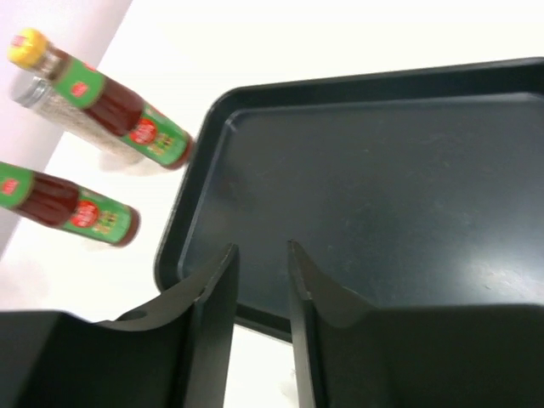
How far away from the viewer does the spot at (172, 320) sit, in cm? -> 6.7 centimetres
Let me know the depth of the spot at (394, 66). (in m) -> 0.321 metres
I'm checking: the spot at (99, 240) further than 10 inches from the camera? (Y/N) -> Y
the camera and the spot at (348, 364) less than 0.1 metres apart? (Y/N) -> Y
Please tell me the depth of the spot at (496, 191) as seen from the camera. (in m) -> 0.243 metres
